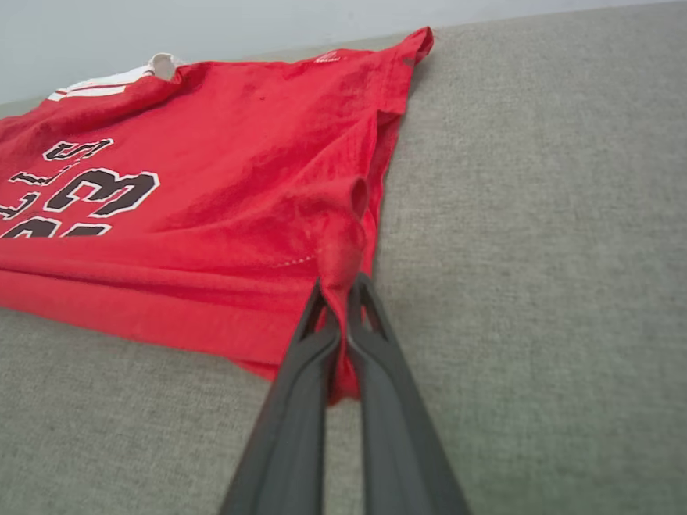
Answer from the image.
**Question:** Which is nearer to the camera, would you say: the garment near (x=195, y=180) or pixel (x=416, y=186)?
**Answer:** pixel (x=416, y=186)

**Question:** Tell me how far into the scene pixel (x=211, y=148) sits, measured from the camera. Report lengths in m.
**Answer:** 0.247 m

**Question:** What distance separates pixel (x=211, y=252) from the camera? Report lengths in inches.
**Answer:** 6.7 in

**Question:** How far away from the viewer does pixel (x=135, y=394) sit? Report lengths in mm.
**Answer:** 155 mm

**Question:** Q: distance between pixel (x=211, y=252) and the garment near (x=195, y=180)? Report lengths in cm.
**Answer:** 7.0 cm

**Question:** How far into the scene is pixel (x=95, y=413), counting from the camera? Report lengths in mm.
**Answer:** 154 mm

